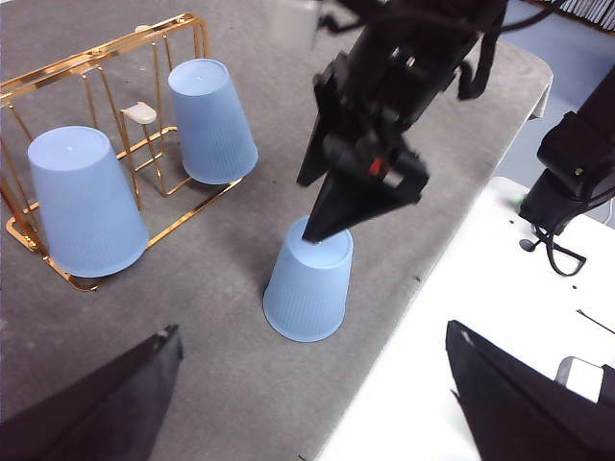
Please, the length of the blue ribbed cup seen at (218,148)? (in cm) Round it. Tell me briefly.
Answer: Around 12 cm, longest side.
Tell me the width of the blue ribbed cup seen at (218,148) in the real world. (in cm) Round it. Tell me briefly.
Answer: Somewhere near 7 cm.
